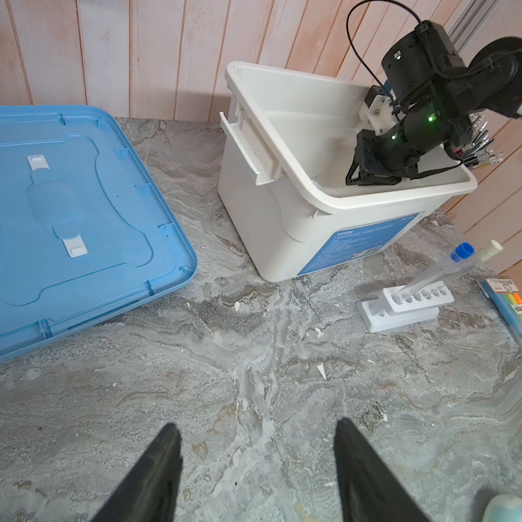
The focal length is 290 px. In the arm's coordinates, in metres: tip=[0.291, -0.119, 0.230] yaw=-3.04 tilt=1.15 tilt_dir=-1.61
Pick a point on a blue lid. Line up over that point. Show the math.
Blue lid: at (49, 238)
Going straight down, the gripper lands at: (178, 489)
Gap right in the image ≈ -0.181 m
Gap up in the image ≈ 0.219 m
Image right, in the arm's axes = (cos(yaw), sin(yaw)) = (cos(-3.04), sin(-3.04)) = (-0.995, -0.101)
Image up, in the arm's axes = (-sin(yaw), cos(yaw)) = (0.101, -0.995)
Move = gap right × image right + gap up × image up = -0.181 × (-0.995, -0.101) + 0.219 × (0.101, -0.995) = (0.202, -0.200) m
Target = tip + move = (0.291, -0.119) + (0.202, -0.200) = (0.493, -0.319) m
Distance to move = √(0.202² + (-0.200)²) = 0.284 m
Already lined up (within 0.02 m)? 0.284 ≥ 0.02, so no
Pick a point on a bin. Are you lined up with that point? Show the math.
Bin: at (310, 223)
Going straight down, the gripper lands at: (178, 489)
Gap right in the image ≈ 0.087 m
Gap up in the image ≈ 0.201 m
Image right, in the arm's axes = (cos(yaw), sin(yaw)) = (cos(-3.04), sin(-3.04)) = (-0.995, -0.101)
Image up, in the arm's axes = (-sin(yaw), cos(yaw)) = (0.101, -0.995)
Move = gap right × image right + gap up × image up = 0.087 × (-0.995, -0.101) + 0.201 × (0.101, -0.995) = (-0.066, -0.209) m
Target = tip + move = (0.291, -0.119) + (-0.066, -0.209) = (0.225, -0.328) m
Distance to move = √((-0.066)² + (-0.209)²) = 0.219 m
Lined up (within 0.02 m)? 0.219 ≥ 0.02, so no
